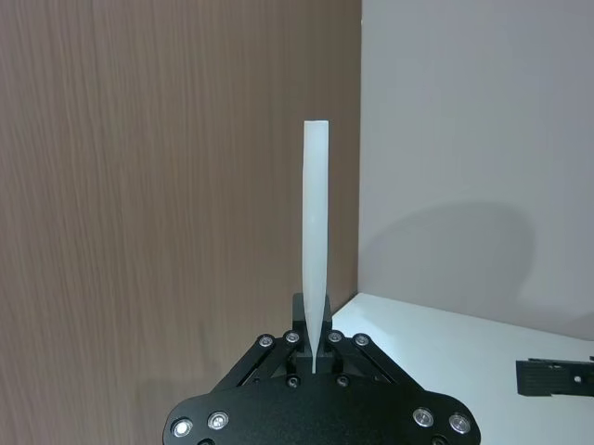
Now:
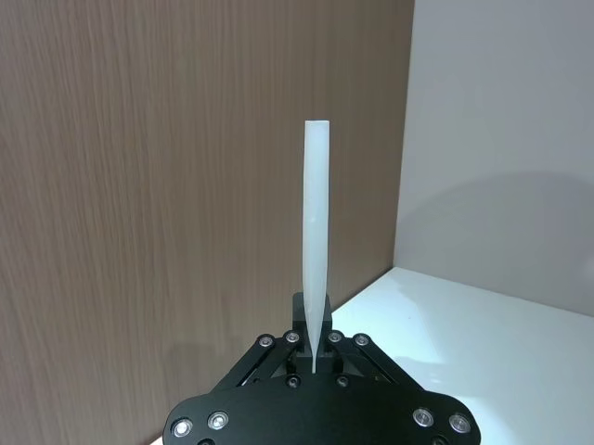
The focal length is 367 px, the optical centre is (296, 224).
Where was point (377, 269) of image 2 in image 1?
[342, 296]
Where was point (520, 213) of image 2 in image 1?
[468, 238]
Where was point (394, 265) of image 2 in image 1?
[359, 291]
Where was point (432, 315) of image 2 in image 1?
[393, 337]
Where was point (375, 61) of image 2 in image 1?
[331, 106]
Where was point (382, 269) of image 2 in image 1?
[348, 295]
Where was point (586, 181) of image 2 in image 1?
[520, 209]
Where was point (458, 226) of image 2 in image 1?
[415, 251]
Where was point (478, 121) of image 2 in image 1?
[426, 157]
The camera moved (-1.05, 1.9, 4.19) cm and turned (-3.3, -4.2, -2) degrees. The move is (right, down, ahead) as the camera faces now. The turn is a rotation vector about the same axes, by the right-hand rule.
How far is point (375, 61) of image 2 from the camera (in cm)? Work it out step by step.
Match in image 1: (331, 106)
Lens distortion: small
With the camera's turn undone = (331, 106) rotated by (3.3, 4.2, 2) degrees = (364, 83)
Disparity in y = 83 − 61 = 22 px
Pixels from centre = 83 − 224 = -141 px
Depth = (focal length × move down − pixels from centre × move ahead) ÷ disparity = (367 × 1.9 − (-141) × 4.19) ÷ 22 = (697.3 − (-590.79)) ÷ 22 = 1288.09 ÷ 22 = 58.5 cm
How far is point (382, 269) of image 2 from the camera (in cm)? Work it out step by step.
Match in image 1: (348, 295)
Lens distortion: small
With the camera's turn undone = (348, 295) rotated by (3.3, 4.2, 2) degrees = (373, 276)
Disparity in x = 373 − 382 = -9 px, too small to triangulate
Depth by eye ≈ 77.6 cm
